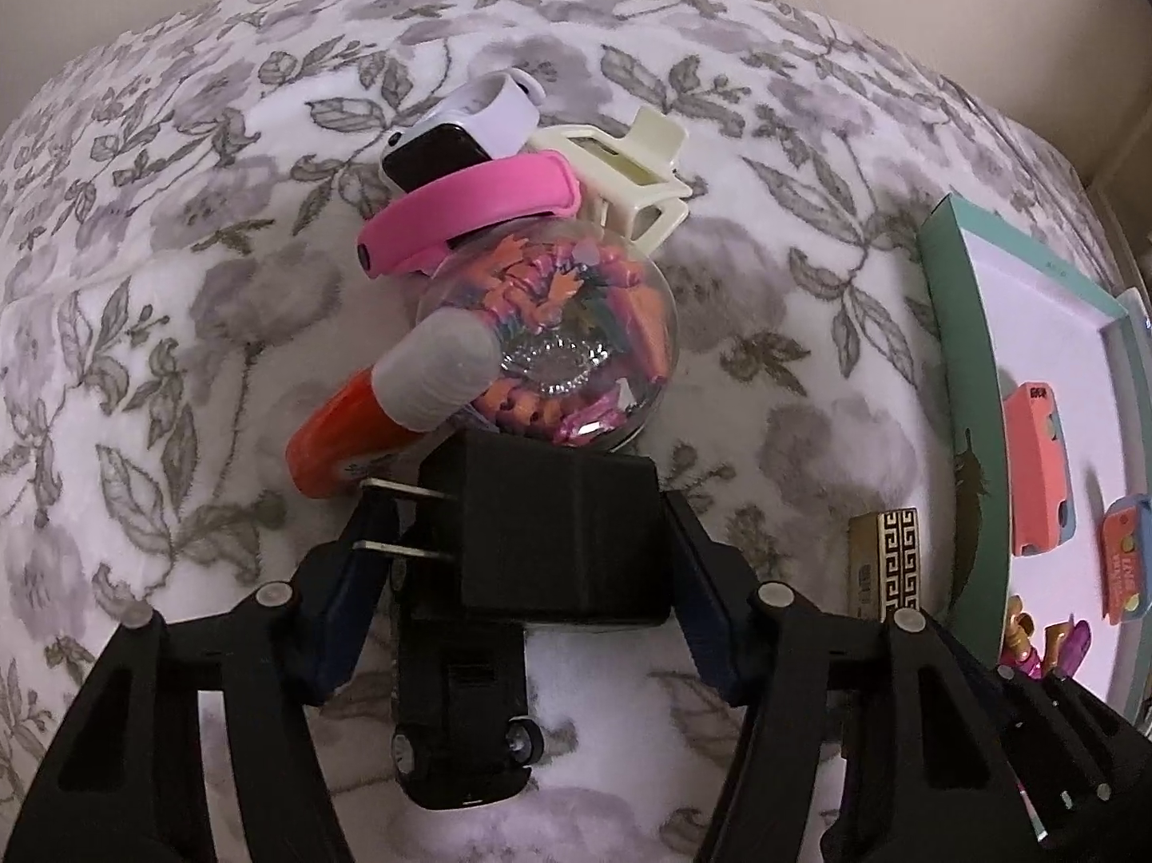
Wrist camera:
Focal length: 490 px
(1) the orange-capped tube @ (443, 363) how wide
Use cm. No need to be exact.
Solution: roughly 2 cm
(2) which one is more distant the bedspread @ (137, 298) or the orange-capped tube @ (443, 363)
Solution: the bedspread
(3) I want to know how far the bedspread @ (137, 298) is from the orange-capped tube @ (443, 363). Use cm. No need to be exact.
Solution: roughly 17 cm
